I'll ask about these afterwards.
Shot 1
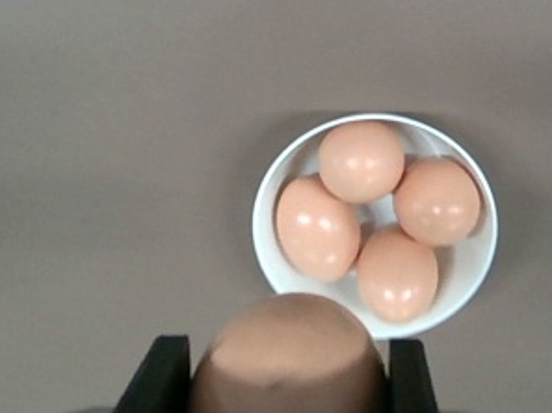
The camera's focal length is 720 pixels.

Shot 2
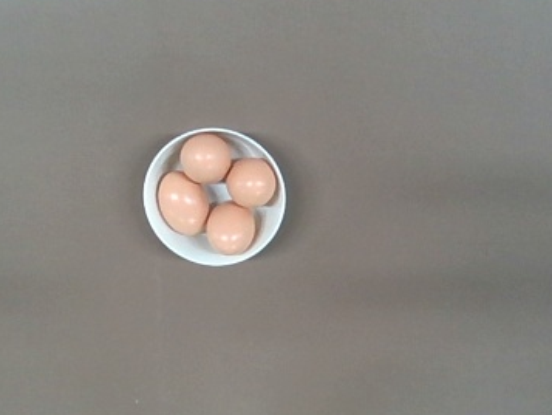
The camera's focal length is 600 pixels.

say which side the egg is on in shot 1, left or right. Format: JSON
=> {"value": "right"}
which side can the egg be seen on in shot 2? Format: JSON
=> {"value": "left"}
